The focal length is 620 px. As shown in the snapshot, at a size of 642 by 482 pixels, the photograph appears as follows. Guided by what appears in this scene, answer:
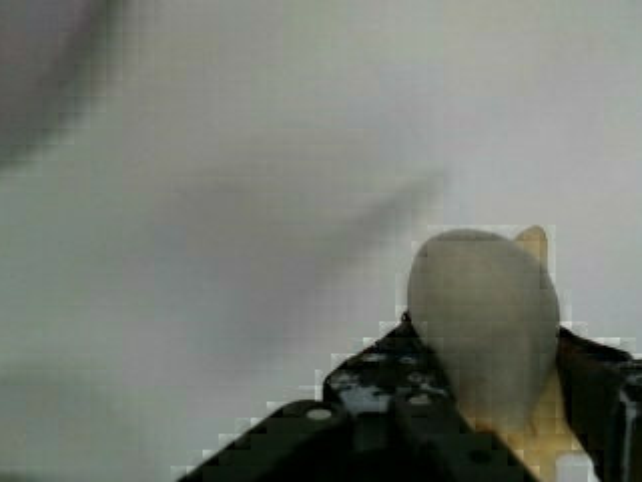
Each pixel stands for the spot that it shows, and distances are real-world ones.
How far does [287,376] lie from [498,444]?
20.2 cm

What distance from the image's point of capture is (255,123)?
28.3cm

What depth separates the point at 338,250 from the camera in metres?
0.284

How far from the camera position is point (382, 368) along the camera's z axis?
0.137 meters

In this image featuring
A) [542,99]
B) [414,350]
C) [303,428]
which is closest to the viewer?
[303,428]

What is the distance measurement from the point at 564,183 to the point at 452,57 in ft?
0.250

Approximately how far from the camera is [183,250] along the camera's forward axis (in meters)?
0.291

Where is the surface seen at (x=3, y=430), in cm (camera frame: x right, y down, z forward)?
(-14.5, 8.7, 29.6)

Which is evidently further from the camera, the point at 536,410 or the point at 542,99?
the point at 542,99

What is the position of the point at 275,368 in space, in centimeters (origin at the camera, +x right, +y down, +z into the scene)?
(-2.0, 5.8, 28.4)

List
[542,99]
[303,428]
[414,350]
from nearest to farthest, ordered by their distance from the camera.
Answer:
[303,428] → [414,350] → [542,99]

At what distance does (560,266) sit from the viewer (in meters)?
0.272

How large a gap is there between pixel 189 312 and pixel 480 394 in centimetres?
17.6

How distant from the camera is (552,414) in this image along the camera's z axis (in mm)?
151

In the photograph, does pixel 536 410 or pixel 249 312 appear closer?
pixel 536 410

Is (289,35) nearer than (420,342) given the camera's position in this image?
No

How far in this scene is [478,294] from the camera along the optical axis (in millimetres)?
149

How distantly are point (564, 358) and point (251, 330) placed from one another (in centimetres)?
16.5

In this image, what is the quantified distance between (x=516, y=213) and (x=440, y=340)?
142 mm

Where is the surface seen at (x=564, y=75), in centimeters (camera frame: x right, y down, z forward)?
(11.0, -7.5, 27.2)

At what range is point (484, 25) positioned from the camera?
0.274 m

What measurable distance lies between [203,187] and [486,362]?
17.7cm

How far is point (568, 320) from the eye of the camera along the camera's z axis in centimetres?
27.0
